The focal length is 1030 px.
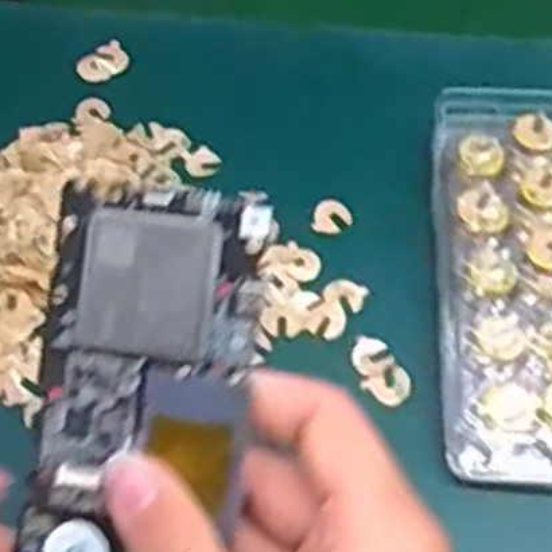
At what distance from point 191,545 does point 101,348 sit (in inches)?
2.54

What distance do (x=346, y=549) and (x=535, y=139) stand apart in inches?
10.75

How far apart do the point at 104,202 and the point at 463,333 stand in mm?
191

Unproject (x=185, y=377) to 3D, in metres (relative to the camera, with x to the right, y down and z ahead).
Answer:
(-0.027, 0.030, 0.313)

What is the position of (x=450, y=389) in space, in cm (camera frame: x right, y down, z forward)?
(7.2, 4.6, 44.3)

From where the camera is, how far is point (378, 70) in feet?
1.707

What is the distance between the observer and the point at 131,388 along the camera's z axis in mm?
315

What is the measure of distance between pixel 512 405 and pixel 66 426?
193mm

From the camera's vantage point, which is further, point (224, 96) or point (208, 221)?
point (224, 96)

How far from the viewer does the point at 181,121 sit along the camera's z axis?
0.534 metres

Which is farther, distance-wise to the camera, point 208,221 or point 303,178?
point 303,178

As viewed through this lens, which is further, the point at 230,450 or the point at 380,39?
the point at 380,39

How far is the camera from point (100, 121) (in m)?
0.525

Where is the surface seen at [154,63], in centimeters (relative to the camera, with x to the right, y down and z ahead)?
(-6.6, -11.4, 54.4)

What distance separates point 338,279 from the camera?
485 millimetres

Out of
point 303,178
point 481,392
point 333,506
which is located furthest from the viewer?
point 303,178

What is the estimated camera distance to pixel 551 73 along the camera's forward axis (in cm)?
51.4

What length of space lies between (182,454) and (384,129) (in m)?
0.249

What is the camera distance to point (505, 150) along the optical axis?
19.23 inches

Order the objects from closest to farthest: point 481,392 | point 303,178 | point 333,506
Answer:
point 333,506, point 481,392, point 303,178

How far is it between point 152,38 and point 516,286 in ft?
0.776

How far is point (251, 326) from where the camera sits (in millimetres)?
311

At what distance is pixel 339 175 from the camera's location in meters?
0.506
